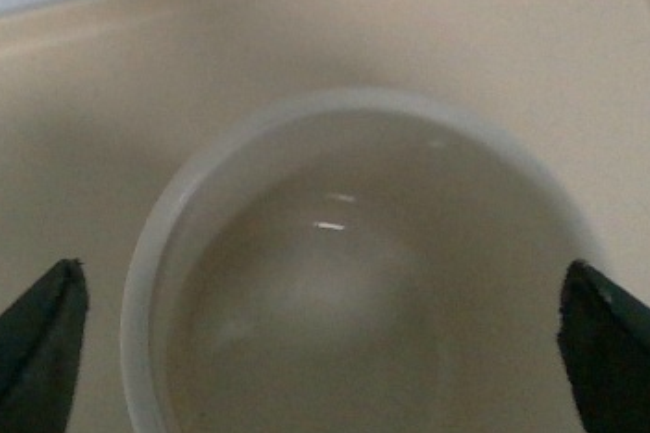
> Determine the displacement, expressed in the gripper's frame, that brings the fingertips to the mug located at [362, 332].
26 mm to the right, 91 mm down, 73 mm forward
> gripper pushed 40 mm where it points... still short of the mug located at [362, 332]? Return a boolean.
true
